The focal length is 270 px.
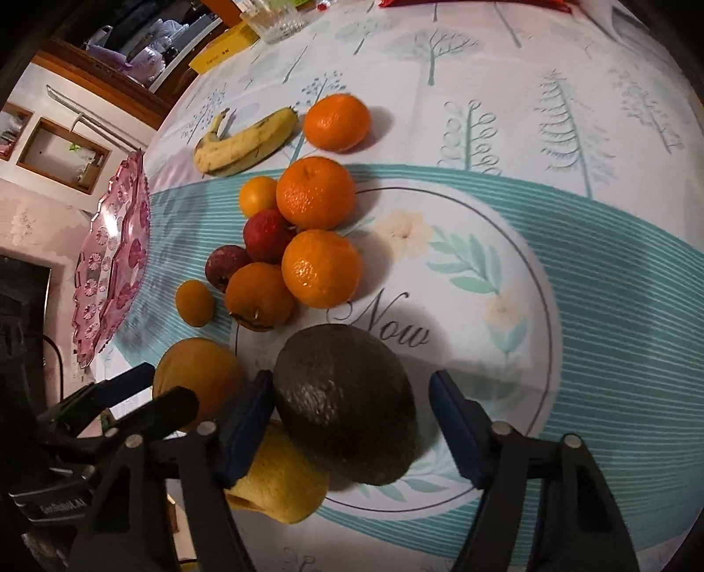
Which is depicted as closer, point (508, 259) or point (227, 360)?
point (508, 259)

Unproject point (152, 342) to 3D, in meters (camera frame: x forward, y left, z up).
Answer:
(0.227, 0.214, -0.043)

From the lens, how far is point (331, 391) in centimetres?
9.1

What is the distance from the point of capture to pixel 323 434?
0.091m

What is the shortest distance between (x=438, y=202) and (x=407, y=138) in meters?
0.055

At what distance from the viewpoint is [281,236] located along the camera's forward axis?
14.6 centimetres

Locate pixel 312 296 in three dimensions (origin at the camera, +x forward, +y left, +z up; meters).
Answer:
(0.126, 0.019, 0.003)

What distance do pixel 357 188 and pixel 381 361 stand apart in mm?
112

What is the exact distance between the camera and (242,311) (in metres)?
0.135

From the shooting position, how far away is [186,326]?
0.204 metres

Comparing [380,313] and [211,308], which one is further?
[211,308]

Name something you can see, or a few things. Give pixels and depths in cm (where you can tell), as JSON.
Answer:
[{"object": "dark avocado", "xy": [346, 403], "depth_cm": 9.0}, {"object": "glass", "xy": [275, 17]}]

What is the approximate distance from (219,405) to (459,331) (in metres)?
0.135

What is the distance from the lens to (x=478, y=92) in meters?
0.138

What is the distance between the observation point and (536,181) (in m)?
0.119

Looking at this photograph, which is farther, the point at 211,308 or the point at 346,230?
the point at 211,308

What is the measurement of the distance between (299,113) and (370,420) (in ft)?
0.804

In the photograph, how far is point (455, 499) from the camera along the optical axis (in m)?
0.110
